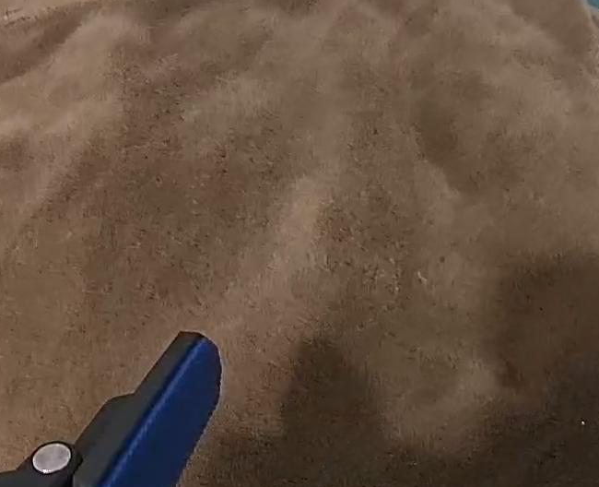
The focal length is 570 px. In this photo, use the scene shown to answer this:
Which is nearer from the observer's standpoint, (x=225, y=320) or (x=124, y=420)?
(x=124, y=420)

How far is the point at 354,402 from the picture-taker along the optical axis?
0.168m

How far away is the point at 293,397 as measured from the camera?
16.5 centimetres

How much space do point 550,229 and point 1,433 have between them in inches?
7.75

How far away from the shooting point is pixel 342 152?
0.635ft

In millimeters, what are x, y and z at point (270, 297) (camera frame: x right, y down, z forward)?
(-9, 16, 173)

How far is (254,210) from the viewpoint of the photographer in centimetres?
18.2

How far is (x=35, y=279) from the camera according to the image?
6.64 inches

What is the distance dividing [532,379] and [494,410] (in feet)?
0.057

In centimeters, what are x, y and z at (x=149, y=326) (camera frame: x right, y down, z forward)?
(-4.6, 2.5, 16.8)

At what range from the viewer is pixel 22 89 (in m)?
0.196

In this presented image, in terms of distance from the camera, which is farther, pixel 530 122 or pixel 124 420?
pixel 530 122

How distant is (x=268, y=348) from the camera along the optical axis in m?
0.168

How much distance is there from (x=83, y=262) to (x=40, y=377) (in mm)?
38

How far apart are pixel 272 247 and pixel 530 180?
0.316 ft

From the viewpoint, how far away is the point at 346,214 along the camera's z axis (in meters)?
0.186

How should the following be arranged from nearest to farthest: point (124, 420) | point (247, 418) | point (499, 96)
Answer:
point (124, 420) < point (247, 418) < point (499, 96)

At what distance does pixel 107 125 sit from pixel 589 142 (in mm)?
179

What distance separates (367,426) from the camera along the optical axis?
0.166m

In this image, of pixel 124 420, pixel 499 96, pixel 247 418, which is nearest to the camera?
pixel 124 420

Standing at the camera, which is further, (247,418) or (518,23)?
(518,23)

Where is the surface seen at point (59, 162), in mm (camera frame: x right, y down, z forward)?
(-82, -25, 181)

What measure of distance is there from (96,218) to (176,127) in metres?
0.041
